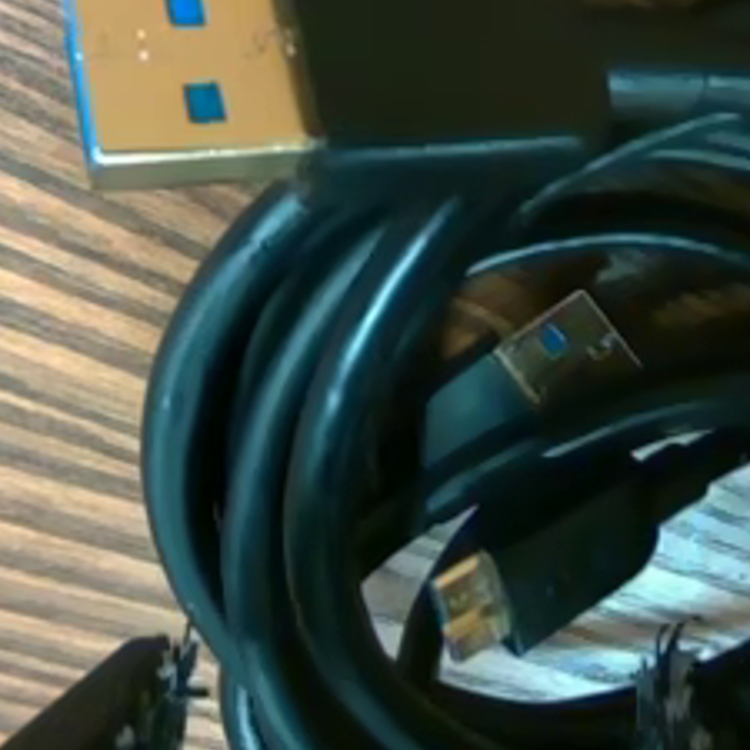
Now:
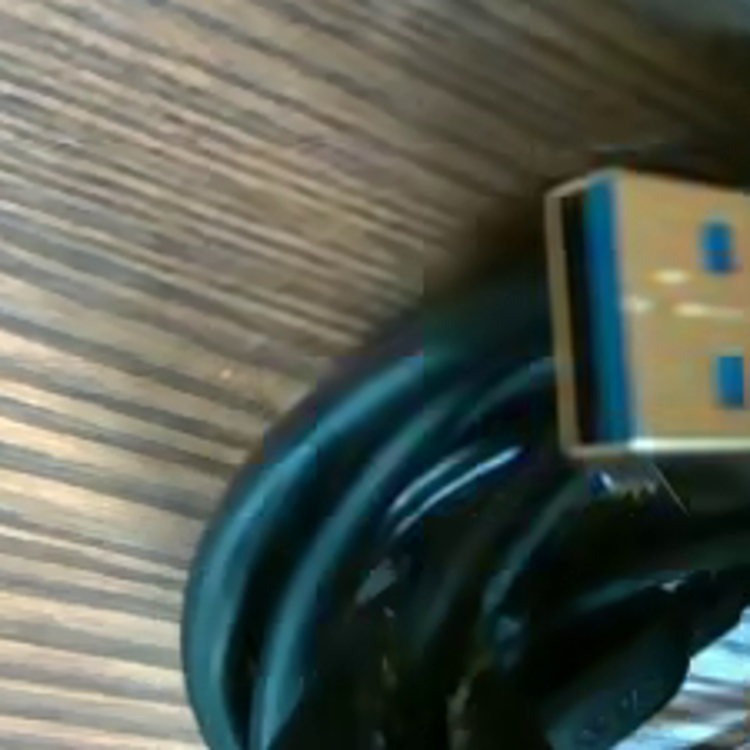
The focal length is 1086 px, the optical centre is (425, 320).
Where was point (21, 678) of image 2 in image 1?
[18, 566]
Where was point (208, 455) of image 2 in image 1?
hidden
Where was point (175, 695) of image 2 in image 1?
[166, 596]
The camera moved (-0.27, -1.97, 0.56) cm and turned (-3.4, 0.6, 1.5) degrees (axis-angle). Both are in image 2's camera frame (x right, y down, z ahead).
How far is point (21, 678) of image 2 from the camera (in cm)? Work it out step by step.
In image 1: (18, 566)
Lens distortion: small
Without the rotation = (18, 566) rotated by (3.4, -0.6, -1.5) degrees = (16, 510)
Disparity in y = 510 − 678 = -168 px
Pixels from centre = 510 − 320 = 190 px
Depth = (focal length × move down − pixels from centre × move ahead) / disparity = (1086 × (-1.97) − 190 × 0.56) / (-168) = (-2139.42 − 106.4) / (-168) = -2245.82 / (-168) = 13.4 cm
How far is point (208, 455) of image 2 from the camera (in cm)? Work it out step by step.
In image 1: hidden, so can't triangulate
Estimated depth ≈ 11.1 cm
